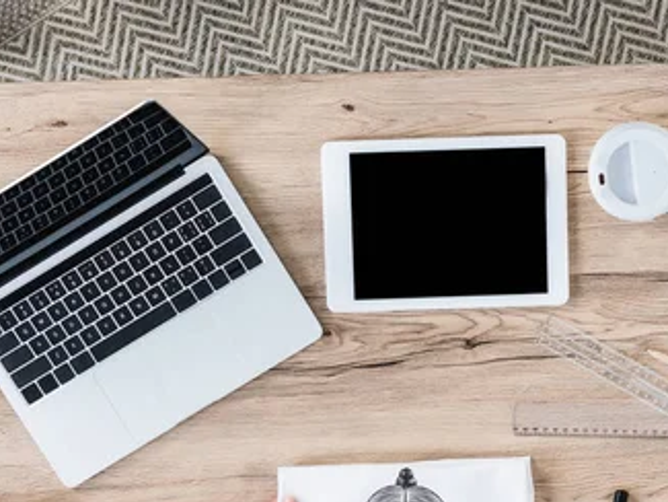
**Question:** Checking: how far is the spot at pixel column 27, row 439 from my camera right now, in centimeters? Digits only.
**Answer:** 147.3

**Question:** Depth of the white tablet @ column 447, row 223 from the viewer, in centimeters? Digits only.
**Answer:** 143.6

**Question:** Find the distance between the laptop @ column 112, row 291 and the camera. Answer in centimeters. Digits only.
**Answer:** 145.0

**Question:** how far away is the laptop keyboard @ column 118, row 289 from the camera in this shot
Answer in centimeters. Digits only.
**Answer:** 145.0

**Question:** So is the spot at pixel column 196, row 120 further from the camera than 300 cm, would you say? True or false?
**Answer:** False.

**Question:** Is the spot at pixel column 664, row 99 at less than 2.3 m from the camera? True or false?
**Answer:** True.

